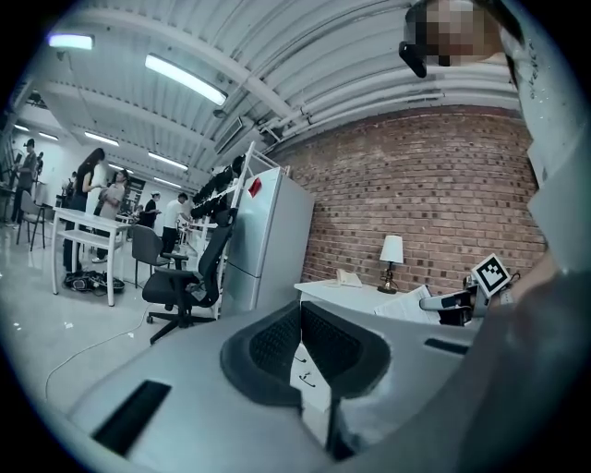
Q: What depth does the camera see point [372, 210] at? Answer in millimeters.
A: The depth is 1079mm.
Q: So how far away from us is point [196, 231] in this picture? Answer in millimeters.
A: It's roughly 2109mm from the lens.
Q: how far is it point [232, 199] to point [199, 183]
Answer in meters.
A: Straight line: 4.158m.
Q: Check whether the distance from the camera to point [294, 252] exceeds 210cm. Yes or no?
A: no
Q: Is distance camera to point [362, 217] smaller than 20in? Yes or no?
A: no
